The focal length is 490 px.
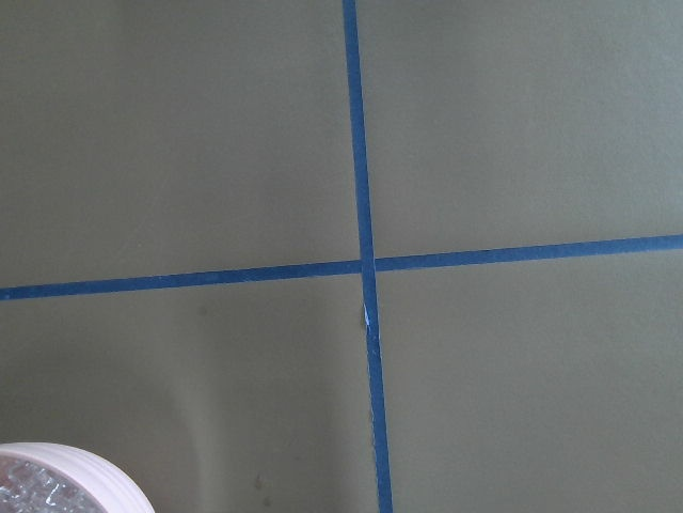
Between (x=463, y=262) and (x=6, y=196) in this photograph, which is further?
(x=6, y=196)

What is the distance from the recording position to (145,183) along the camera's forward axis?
1.285ft

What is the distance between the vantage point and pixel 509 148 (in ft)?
1.22

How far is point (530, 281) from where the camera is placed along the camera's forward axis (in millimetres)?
364

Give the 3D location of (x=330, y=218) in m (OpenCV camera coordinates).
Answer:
(-0.010, -0.028, 0.378)

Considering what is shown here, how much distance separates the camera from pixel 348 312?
0.37 metres

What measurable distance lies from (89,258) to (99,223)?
0.03 meters

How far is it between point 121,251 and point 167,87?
0.14m

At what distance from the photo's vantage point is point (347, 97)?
15.09 inches

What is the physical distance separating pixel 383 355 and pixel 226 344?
0.394ft

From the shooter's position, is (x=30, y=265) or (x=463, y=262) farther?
(x=30, y=265)

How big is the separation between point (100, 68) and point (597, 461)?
48.5cm

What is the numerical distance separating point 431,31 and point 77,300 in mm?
348

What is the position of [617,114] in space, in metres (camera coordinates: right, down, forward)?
(0.204, -0.104, 0.367)

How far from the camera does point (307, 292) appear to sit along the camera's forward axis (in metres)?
0.38

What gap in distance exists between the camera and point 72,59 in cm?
40.3

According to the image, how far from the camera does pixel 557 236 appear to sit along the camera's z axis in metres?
0.36

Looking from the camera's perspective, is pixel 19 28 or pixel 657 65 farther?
pixel 19 28

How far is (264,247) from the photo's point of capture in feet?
1.25

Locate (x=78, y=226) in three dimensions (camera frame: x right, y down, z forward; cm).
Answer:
(-21.1, -2.3, 39.4)

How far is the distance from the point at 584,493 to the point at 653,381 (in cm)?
9.4
